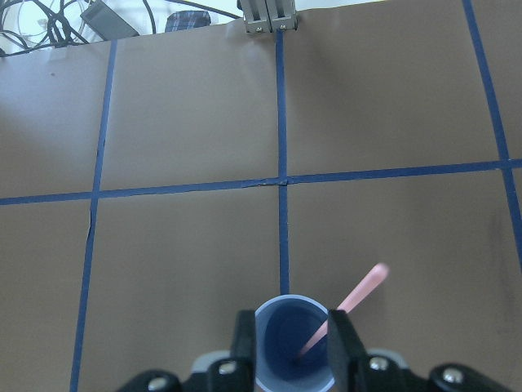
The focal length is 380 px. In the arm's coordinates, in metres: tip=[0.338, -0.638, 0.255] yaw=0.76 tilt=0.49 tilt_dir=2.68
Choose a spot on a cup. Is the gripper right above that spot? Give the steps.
Cup: pixel (287, 318)
Spot straight below the gripper: (317, 337)
Gap right in the picture ≈ -0.034 m
Gap up in the picture ≈ 0.019 m
Picture right, in the arm's axes = (cos(yaw), sin(yaw)) = (cos(0.76), sin(0.76)) = (0.725, 0.689)
Picture up, in the arm's axes = (-sin(yaw), cos(yaw)) = (-0.689, 0.725)
Move = gap right × picture right + gap up × picture up = -0.034 × (0.725, 0.689) + 0.019 × (-0.689, 0.725) = (-0.038, -0.010) m
New position = tip + move = (0.338, -0.638) + (-0.038, -0.010) = (0.300, -0.648) m
Length of the move = √((-0.038)² + (-0.010)²) = 0.039 m
Lined up (within 0.02 m)? 0.039 ≥ 0.02, so no
